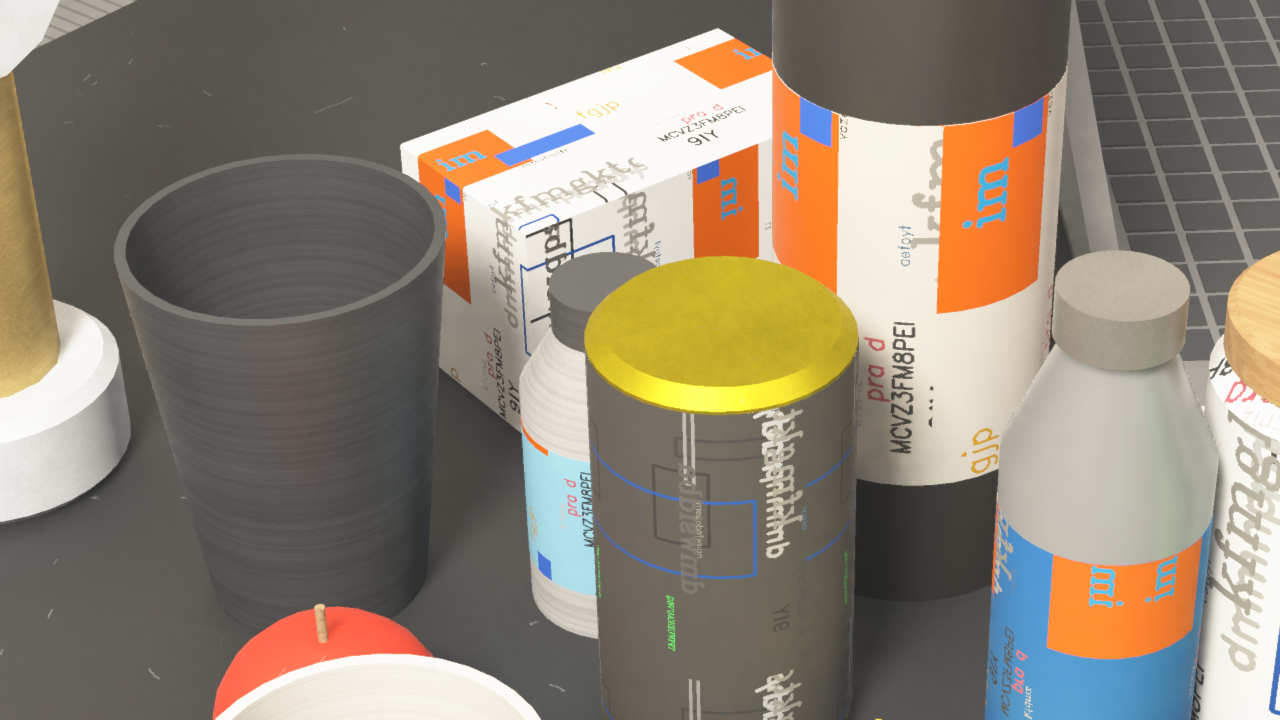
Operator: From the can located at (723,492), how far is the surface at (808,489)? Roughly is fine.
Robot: 0.02m
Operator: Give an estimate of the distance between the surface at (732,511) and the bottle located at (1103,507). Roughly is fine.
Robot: 0.09m
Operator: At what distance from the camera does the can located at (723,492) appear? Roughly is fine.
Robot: 0.64m
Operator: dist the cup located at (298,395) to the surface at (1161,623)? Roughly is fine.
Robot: 0.22m
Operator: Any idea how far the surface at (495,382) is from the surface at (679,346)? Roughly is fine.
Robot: 0.19m
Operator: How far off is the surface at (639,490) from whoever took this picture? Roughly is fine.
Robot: 0.65m
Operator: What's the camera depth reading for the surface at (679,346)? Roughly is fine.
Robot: 0.64m
